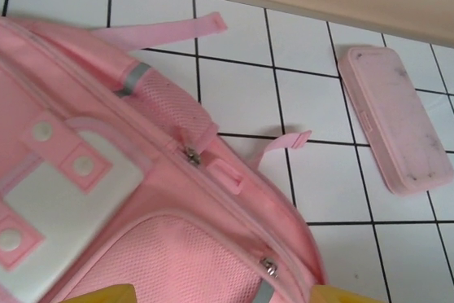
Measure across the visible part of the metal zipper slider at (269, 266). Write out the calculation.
True span ≈ 1.5 cm
Endpoints: (263, 257), (276, 275)
Span in pixels = √((276 − 263)² + (275 − 257)²) = 22 px
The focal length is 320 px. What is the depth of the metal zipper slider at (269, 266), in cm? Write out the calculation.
Distance = focal length × true span / span in pixels = 320 × 1.5 / 22 = 21.8 cm
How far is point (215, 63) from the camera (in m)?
0.379
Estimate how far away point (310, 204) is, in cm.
35.4
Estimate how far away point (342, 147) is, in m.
0.395
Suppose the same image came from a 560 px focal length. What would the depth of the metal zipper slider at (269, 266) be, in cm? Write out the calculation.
Distance = focal length × true span / span in pixels = 560 × 1.5 / 22 = 38.2 cm
